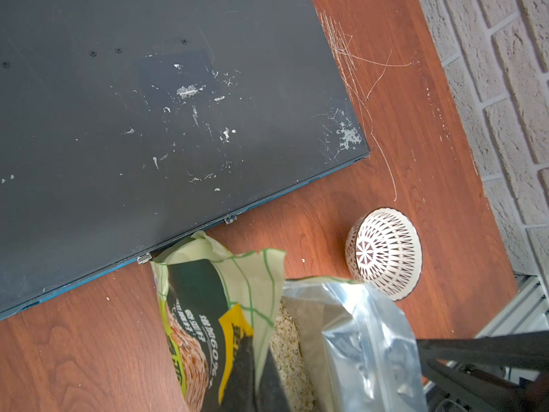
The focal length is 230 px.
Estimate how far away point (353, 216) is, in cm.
36.0
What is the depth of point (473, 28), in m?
0.468
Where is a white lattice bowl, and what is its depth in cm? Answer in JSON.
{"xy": [382, 246], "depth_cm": 34.3}
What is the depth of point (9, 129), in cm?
19.5
